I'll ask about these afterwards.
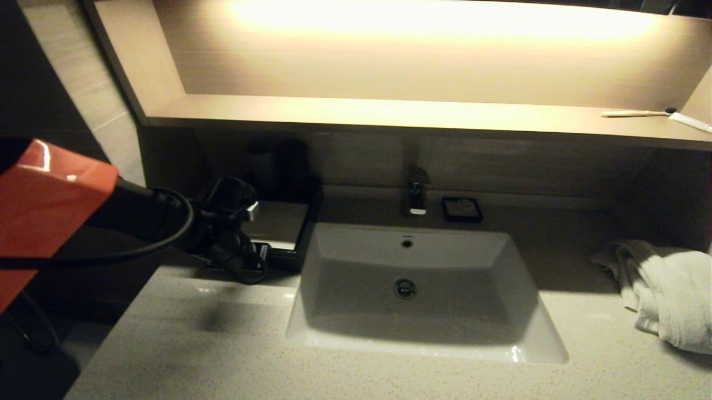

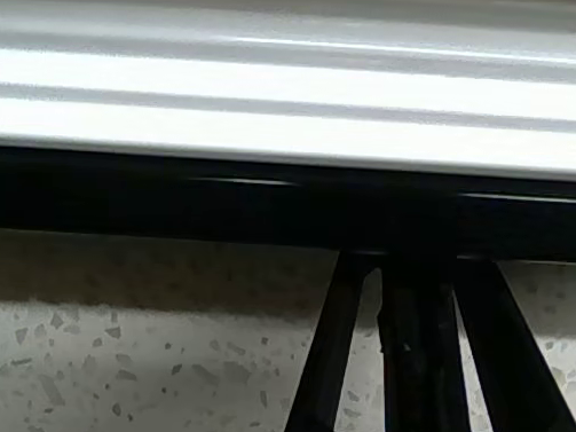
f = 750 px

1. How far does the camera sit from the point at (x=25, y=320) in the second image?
It's 16.1 cm away.
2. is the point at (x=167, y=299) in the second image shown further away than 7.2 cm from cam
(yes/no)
Yes.
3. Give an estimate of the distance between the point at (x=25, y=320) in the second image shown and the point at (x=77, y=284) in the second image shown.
I'd say 1.4 cm.
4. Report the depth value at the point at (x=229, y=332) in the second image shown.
It's 15.8 cm away.
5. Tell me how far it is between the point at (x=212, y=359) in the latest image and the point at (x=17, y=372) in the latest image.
Around 4.2 cm, point to point.
